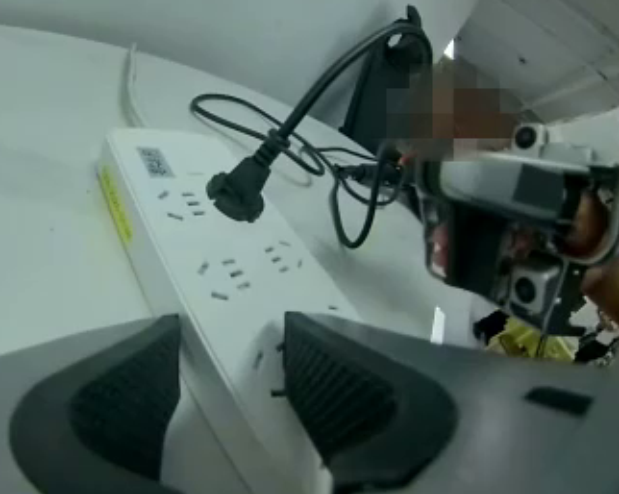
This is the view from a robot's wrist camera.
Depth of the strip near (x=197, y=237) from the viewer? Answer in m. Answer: 0.118
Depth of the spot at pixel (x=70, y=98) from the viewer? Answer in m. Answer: 0.156
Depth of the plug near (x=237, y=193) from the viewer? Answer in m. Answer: 0.131
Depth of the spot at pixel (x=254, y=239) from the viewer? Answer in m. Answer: 0.134
